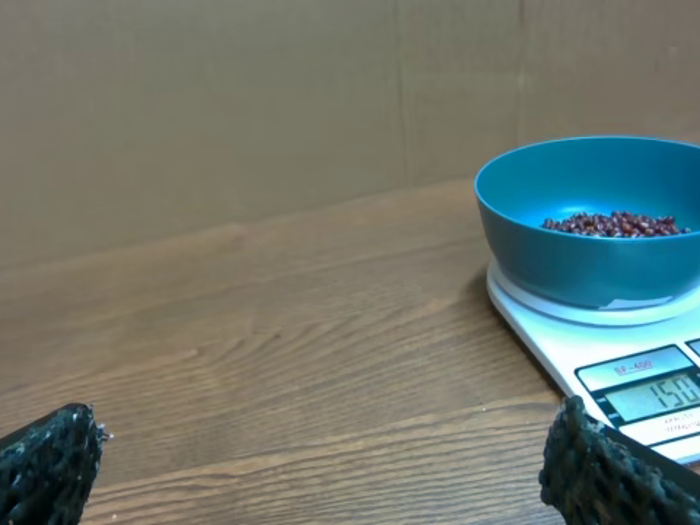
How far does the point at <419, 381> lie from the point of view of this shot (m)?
Approximately 0.33 m
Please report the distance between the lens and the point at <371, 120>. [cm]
Approximately 58 cm
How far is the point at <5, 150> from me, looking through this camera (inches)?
Approximately 21 in
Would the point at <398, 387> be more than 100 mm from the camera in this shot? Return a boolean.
True
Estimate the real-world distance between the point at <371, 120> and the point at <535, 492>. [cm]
Approximately 45 cm
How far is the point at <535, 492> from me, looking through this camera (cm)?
Approximately 25 cm
